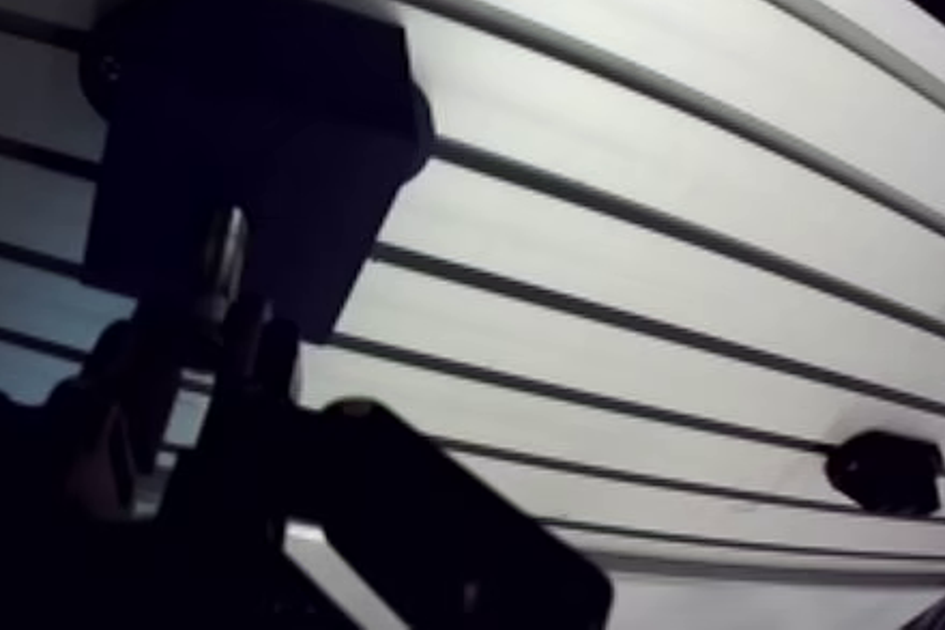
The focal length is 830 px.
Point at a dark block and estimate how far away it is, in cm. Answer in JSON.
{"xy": [248, 84], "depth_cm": 19.6}
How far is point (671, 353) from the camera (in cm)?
34.8
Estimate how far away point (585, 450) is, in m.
0.392
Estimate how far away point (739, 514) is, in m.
0.443
